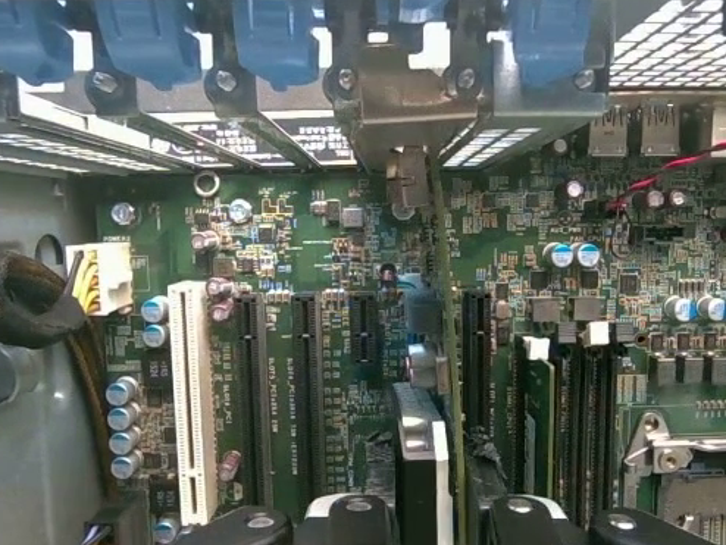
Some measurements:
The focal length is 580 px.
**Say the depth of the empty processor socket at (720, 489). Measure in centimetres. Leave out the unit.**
21.1

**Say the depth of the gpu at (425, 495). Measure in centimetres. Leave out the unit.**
12.3

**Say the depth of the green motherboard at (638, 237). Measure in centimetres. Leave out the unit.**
20.4

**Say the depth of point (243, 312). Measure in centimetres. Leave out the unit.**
20.9

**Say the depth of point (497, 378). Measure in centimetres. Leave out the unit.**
21.2

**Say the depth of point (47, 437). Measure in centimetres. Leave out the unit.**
19.5

